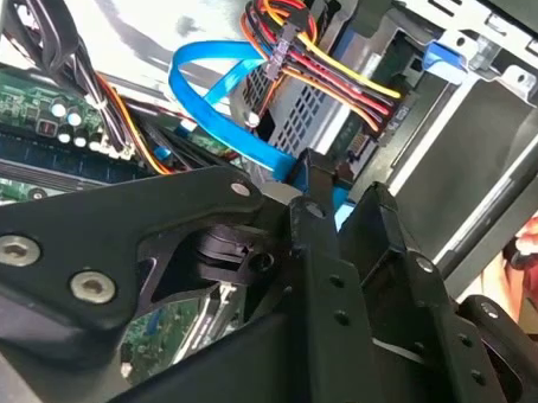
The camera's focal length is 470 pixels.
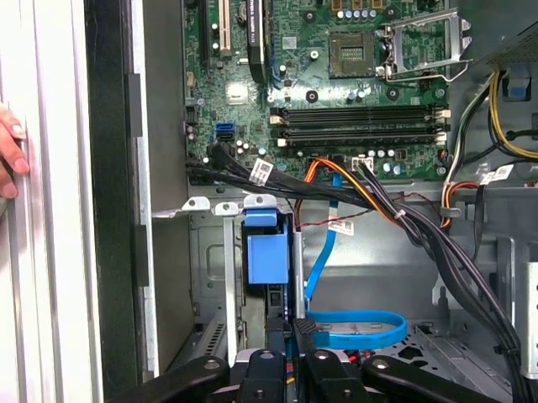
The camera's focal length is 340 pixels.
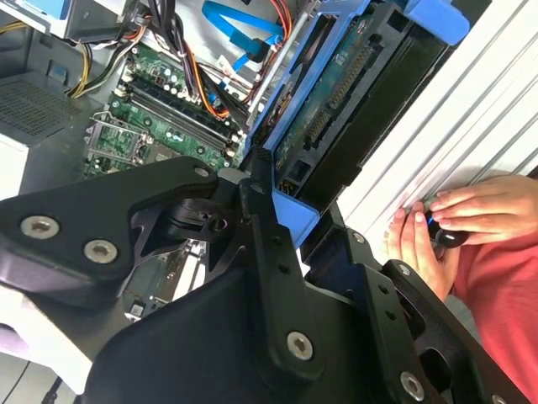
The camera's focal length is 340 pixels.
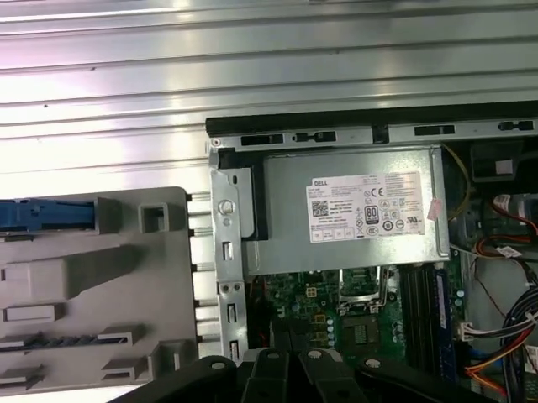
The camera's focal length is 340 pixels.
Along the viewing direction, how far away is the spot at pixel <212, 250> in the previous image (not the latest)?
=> 11.5 centimeters
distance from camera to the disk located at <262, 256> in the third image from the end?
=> 17.9 centimeters
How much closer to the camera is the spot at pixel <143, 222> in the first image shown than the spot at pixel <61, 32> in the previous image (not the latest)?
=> 16.0 centimeters
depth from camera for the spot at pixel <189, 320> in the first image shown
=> 35.1 centimeters
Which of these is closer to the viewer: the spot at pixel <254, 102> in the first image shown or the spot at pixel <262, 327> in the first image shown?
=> the spot at pixel <262, 327> in the first image shown
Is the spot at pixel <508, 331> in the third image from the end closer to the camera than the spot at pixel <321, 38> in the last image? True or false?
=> true
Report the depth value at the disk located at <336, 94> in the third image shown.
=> 10.9 centimeters
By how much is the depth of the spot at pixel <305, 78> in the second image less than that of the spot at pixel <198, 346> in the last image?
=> 5.6 centimeters
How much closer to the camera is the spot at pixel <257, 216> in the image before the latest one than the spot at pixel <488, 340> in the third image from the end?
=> 16.6 centimeters
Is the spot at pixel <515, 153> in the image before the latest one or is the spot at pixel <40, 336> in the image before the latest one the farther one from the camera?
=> the spot at pixel <515, 153> in the image before the latest one
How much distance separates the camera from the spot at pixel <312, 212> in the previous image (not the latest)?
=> 12.7 centimeters
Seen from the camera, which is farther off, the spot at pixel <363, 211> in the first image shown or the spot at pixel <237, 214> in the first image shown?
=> the spot at pixel <363, 211> in the first image shown
